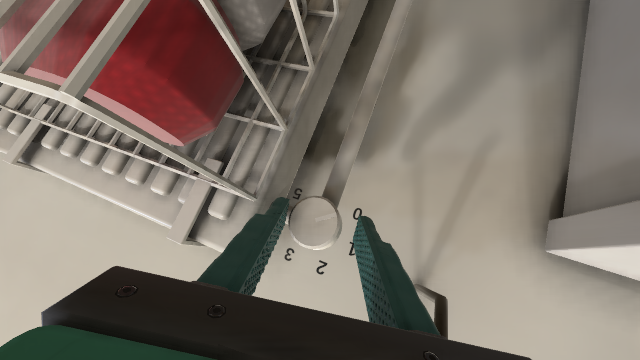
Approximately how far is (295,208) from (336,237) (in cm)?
4.0

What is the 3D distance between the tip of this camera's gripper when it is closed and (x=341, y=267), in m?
0.082

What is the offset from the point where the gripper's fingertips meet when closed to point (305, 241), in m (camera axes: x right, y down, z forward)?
(-0.012, 0.013, -0.020)

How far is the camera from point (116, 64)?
0.121 metres

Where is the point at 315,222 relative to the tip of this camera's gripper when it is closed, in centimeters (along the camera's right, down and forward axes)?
(-0.5, -0.1, -1.7)

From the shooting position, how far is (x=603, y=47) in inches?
9.36

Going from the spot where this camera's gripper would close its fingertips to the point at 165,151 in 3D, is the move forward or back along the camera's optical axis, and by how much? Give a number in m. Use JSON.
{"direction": "back", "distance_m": 0.098}

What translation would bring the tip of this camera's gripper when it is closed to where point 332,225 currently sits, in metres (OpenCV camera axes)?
(0.008, 0.001, -0.020)

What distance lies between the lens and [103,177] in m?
0.246

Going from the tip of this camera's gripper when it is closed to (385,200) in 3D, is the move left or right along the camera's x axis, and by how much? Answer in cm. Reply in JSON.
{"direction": "right", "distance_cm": 7.2}

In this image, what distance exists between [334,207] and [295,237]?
1.50 inches

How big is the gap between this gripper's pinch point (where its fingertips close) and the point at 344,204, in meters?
0.078

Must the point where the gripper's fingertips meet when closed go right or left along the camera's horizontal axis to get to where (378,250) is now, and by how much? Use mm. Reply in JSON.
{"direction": "right", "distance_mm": 33}

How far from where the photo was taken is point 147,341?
0.177 feet

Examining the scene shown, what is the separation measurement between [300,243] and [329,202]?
0.039 meters

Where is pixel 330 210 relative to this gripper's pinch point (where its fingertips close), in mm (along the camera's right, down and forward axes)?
(7, -10, -16)

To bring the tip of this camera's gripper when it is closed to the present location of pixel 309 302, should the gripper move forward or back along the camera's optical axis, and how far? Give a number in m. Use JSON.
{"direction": "forward", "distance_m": 0.048}

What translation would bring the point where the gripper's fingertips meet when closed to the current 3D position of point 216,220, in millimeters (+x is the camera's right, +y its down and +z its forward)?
(-90, 1, 2)

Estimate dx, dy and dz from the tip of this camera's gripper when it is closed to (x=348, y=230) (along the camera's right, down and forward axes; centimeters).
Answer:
(3.0, 2.2, 6.3)

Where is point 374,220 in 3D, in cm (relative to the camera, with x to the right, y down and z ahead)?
(6.0, 4.5, 26.7)
